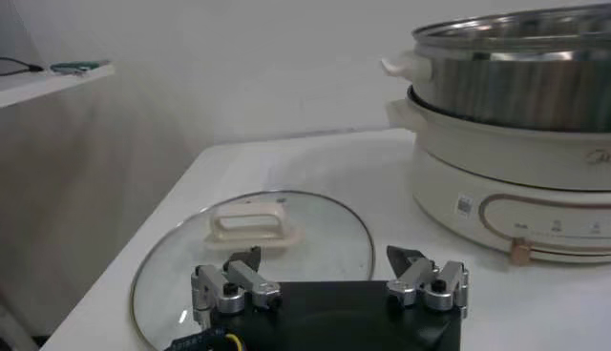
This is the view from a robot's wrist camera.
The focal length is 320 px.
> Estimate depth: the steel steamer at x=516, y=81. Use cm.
25.5cm, roughly.
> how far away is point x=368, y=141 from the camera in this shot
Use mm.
Point x=368, y=141 sits about 648mm away.
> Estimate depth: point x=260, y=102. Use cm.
Point x=260, y=102 sits about 69.7cm away.
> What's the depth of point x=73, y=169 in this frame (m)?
0.800m or so.
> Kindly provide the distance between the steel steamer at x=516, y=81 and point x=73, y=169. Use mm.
Around 943mm, point to point.
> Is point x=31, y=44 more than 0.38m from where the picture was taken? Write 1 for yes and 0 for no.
1
